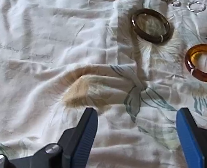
By my estimate, the point at <39, 5> is 383 mm from the camera.
Of the cream floral quilt at <20, 45> and the point at <67, 102>, the more remote from the camera is the cream floral quilt at <20, 45>.
From the viewpoint of this photo, the point at <66, 124> is 195 mm away.
The offset in depth of the point at <122, 99> relative to the point at <88, 113> is 121 mm.
A string stretched from the point at <88, 113> to the cream floral quilt at <20, 45> would measure 266 mm.
The depth of the point at <105, 37> is 290 mm.
